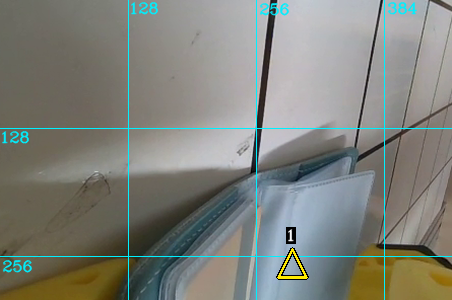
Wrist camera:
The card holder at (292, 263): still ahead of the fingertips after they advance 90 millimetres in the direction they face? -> no
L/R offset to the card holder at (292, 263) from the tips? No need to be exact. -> Roughly 11 millimetres to the right.
